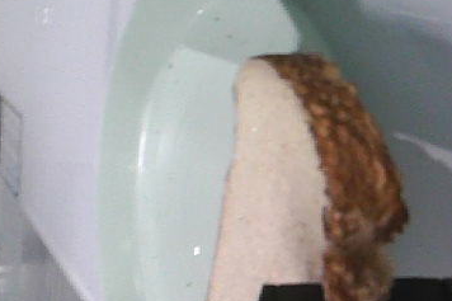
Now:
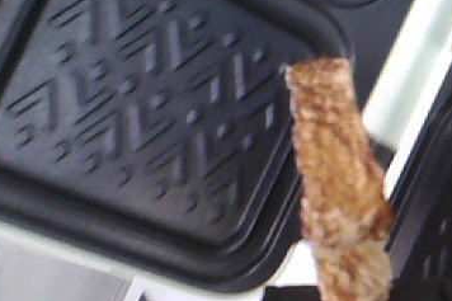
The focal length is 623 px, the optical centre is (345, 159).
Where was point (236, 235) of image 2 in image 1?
out of view
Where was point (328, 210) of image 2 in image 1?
moved
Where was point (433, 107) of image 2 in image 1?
out of view
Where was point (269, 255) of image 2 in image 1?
out of view
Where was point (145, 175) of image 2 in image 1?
out of view
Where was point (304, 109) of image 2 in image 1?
moved
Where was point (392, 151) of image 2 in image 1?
out of view
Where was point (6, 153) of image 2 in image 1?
out of view
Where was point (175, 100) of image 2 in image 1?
out of view
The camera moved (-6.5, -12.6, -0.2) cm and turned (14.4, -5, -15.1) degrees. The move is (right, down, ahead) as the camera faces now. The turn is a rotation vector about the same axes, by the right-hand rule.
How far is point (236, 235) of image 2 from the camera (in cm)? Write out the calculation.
In image 1: out of view, so can't triangulate
Depth ≈ 25.9 cm
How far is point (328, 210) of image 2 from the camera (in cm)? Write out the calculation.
In image 1: it moved, so can't triangulate
Depth ≈ 11.2 cm
